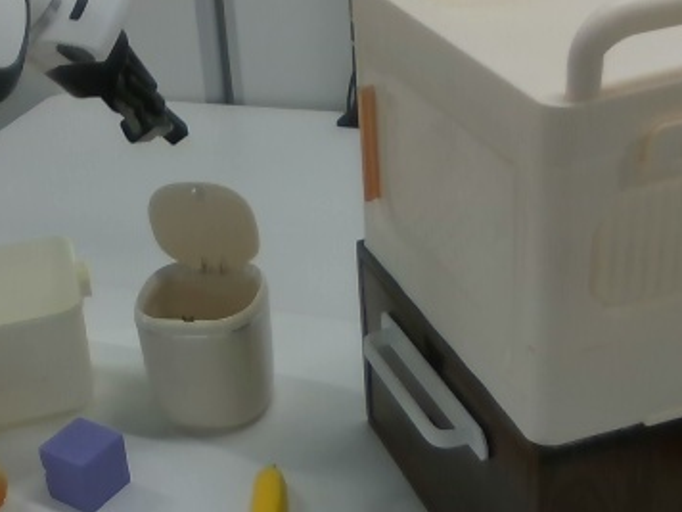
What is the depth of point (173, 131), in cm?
111.6
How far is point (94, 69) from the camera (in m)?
1.00
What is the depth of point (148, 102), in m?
1.08
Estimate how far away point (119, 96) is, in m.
1.03
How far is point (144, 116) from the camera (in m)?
1.04
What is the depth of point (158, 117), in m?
1.06
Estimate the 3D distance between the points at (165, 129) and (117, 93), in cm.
9.4
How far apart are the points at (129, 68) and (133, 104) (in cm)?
4.5
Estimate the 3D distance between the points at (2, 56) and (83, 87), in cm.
15.0
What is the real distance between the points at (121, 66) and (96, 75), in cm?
2.5
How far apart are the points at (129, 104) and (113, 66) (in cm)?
4.2
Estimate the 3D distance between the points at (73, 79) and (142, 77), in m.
0.09
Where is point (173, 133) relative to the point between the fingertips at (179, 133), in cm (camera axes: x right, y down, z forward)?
-0.5, 0.4, -2.1
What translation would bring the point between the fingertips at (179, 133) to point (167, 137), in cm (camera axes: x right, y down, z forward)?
-1.1, 0.7, -1.9
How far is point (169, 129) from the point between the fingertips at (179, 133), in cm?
2.8
